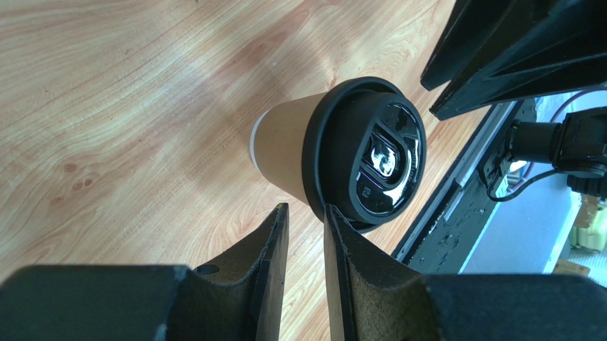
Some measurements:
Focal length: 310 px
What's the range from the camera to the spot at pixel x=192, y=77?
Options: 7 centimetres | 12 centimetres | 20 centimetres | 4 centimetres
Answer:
20 centimetres
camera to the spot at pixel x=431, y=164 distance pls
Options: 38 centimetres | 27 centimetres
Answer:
38 centimetres
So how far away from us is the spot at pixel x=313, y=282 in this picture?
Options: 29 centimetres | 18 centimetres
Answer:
29 centimetres
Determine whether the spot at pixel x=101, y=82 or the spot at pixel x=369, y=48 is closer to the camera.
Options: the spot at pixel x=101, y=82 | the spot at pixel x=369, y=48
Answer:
the spot at pixel x=101, y=82
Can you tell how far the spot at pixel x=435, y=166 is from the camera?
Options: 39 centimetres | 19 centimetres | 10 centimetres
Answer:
39 centimetres
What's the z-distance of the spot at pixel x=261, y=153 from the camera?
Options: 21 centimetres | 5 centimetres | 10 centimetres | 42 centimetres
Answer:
21 centimetres
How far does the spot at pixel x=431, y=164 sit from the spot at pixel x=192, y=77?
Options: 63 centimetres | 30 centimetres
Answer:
30 centimetres
